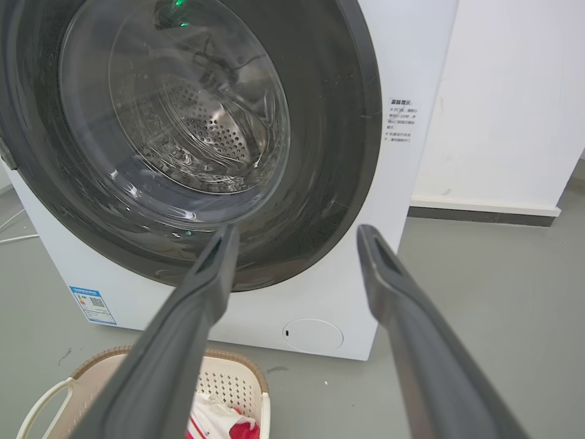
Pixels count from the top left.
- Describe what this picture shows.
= A two-fingered gripper points toward a white front-loading washing machine on a grey floor, with a basket holding red and white fabric in front of it.
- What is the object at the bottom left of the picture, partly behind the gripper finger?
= A laundry basket with clothes in it
- How far away from the viewer does the spot at pixel 490,78 sit, in centimeters? Number only.
= 77.9
- How far into the scene is the white wall at 514,92, counting from the camera, in centimeters? Number only.
= 78.8
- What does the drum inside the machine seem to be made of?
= Shiny metal
- The spot at pixel 13,292 and the spot at pixel 468,218: which one is nearer to the camera?
= spot at pixel 13,292
- Give the depth of the spot at pixel 552,166 relative to the camera. I need it in centimeters. Number only.
= 88.7
